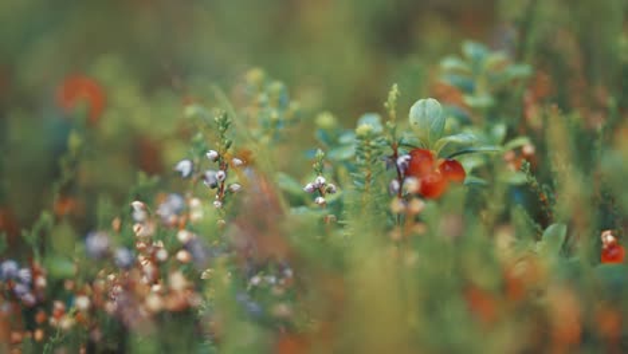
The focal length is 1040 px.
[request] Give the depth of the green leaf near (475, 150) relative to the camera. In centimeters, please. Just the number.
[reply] 34.0
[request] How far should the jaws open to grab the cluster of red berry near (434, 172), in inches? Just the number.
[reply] 0.7
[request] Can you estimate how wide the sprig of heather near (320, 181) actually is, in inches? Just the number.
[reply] 0.4
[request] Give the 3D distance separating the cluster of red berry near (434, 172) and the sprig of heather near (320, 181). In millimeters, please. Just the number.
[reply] 36
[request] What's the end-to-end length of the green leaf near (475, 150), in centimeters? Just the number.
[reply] 1.7
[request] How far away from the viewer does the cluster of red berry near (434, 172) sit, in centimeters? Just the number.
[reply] 33.3
